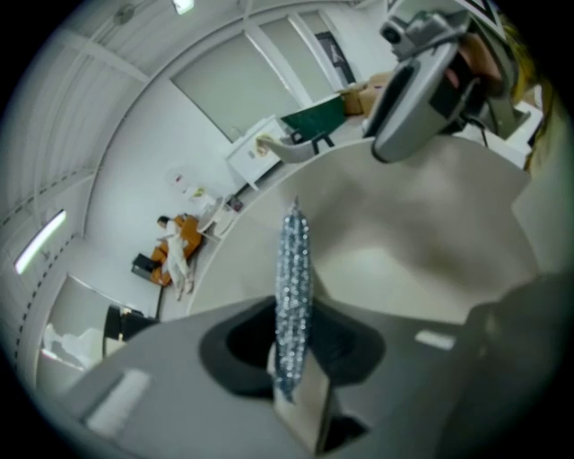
What is the true 3D distance from the scrubber at 293,288 to the surface at 164,205? Use m.
3.251

Which is closer: the scrubber at 293,288, the surface at 265,205?
scrubber at 293,288

How far off is the surface at 265,121 from whoever took this picture? Use m.
1.778

the depth at the surface at 164,205? Use m.
2.112

So how far away from us is the surface at 282,196 in this picture? Use m.
0.144

Determine whether the surface at 347,158 is positioned farther from the camera than the surface at 338,131. (yes/no)
no

